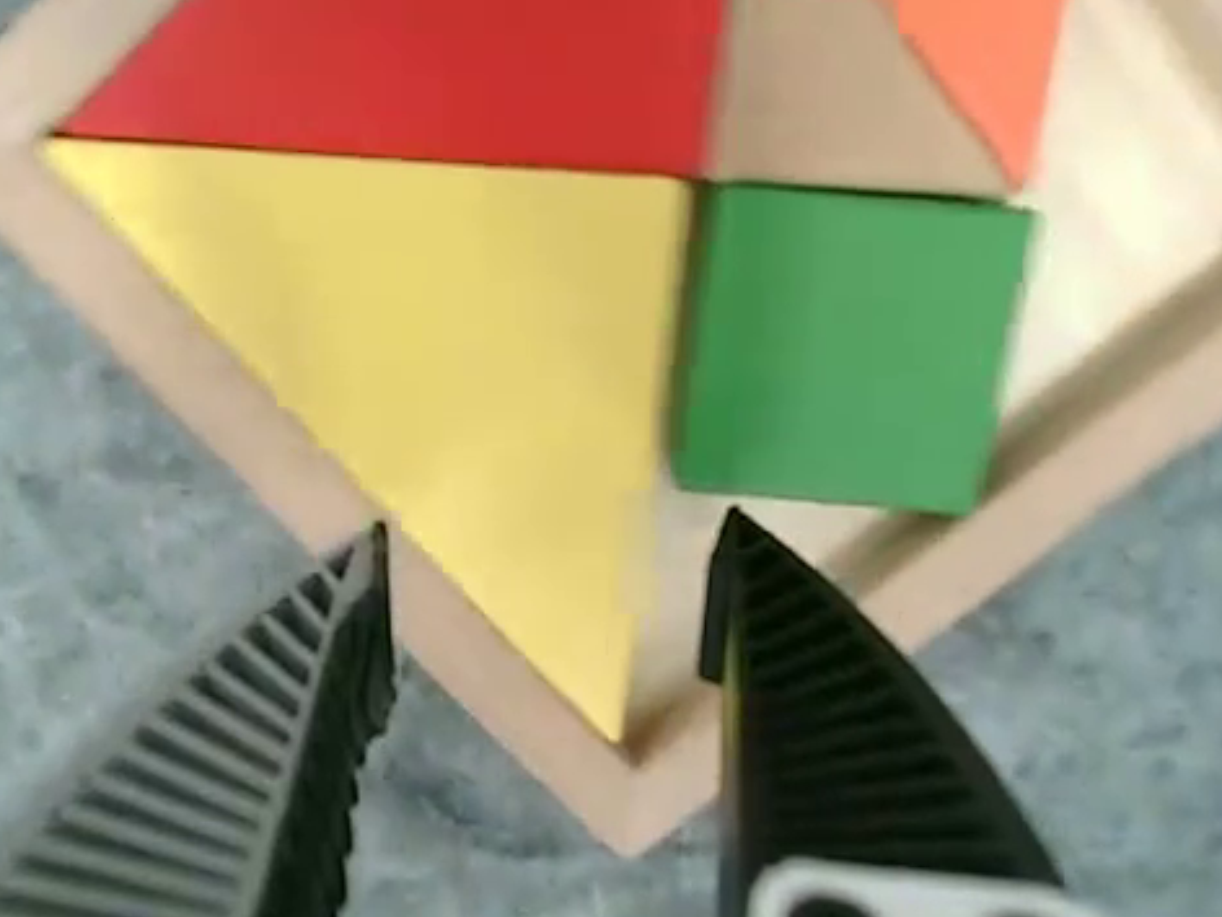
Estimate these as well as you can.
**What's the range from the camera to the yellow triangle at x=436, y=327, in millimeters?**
Close to 133 mm.

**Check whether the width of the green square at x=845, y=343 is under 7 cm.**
Yep.

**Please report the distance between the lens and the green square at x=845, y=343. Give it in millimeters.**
Roughly 133 mm.

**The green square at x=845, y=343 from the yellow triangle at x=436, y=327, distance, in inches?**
Around 1.8 in, point to point.

